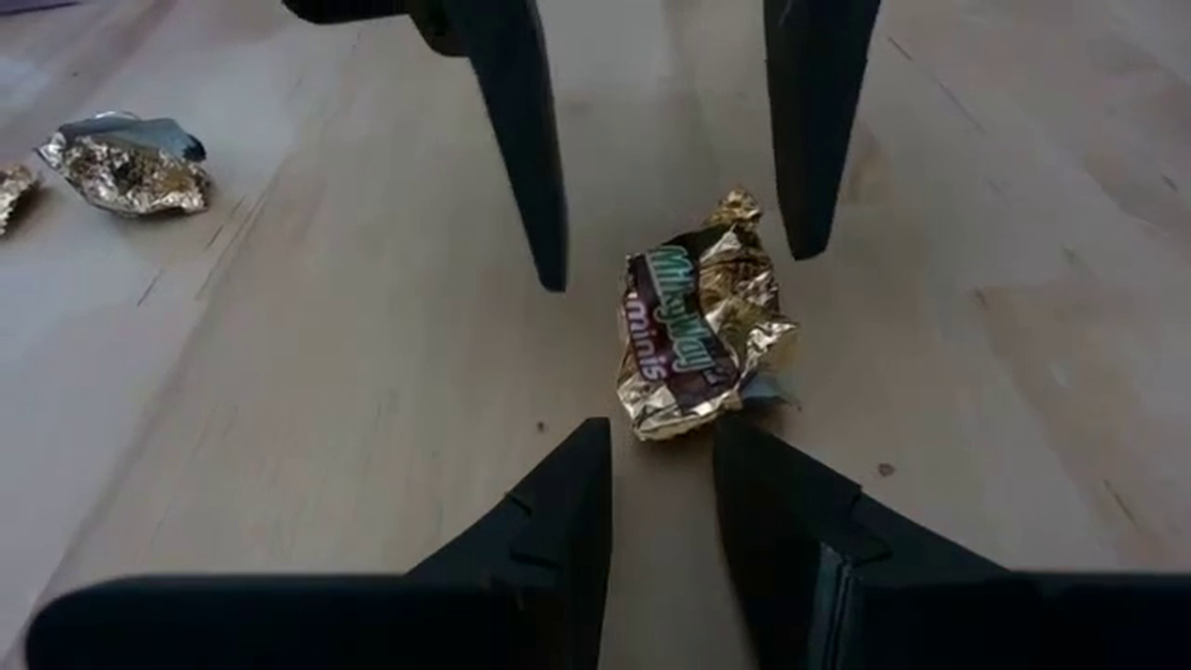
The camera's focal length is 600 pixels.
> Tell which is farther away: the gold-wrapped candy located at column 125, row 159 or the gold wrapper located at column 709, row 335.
gold-wrapped candy
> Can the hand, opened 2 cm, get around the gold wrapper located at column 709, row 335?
Nope
